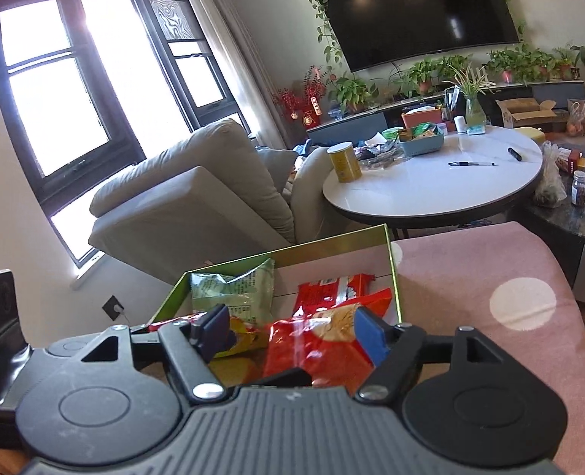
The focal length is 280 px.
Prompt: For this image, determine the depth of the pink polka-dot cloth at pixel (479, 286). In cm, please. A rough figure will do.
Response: 24cm from the camera.

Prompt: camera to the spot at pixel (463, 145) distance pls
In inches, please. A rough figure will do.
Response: Around 31in.

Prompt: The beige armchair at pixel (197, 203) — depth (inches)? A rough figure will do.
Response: About 21in.

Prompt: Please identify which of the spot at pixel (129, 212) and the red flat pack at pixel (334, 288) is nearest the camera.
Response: Looks like the red flat pack at pixel (334, 288).

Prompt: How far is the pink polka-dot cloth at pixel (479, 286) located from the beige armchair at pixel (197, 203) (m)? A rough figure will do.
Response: About 0.48m apart.

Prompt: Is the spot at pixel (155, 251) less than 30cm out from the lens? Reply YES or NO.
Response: NO

